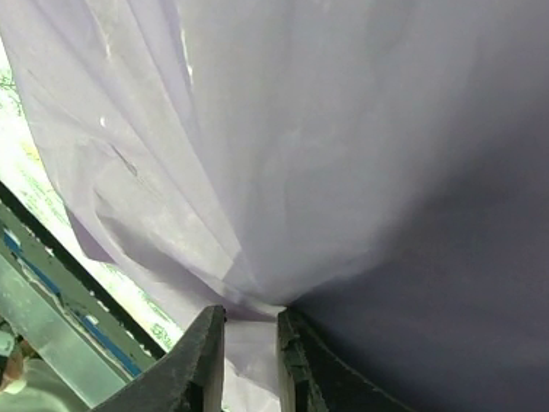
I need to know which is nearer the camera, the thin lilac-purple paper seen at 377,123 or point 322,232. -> thin lilac-purple paper seen at 377,123
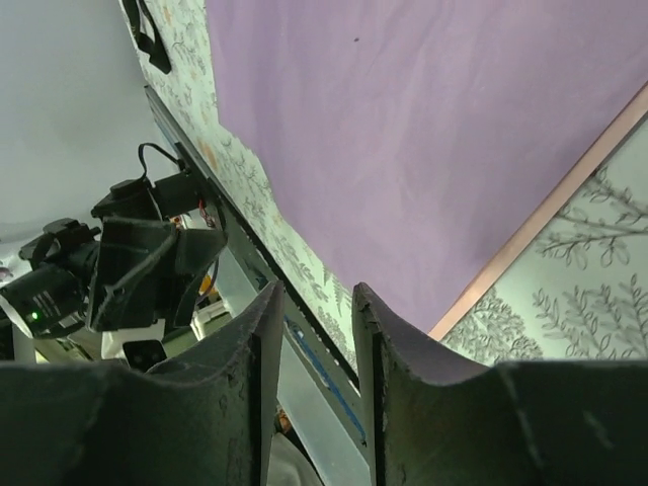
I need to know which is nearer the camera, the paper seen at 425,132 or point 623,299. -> point 623,299
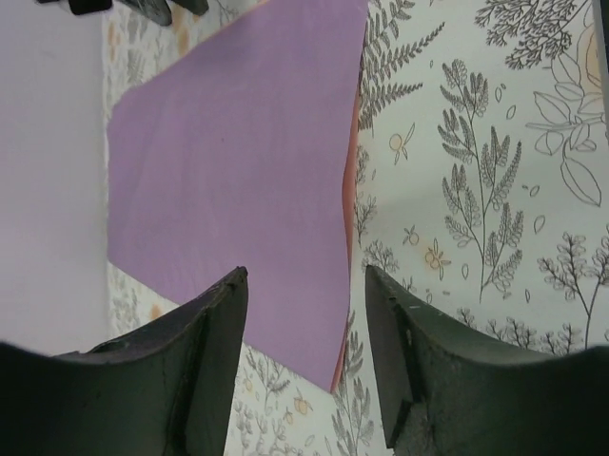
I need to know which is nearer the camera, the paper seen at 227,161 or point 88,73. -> paper seen at 227,161
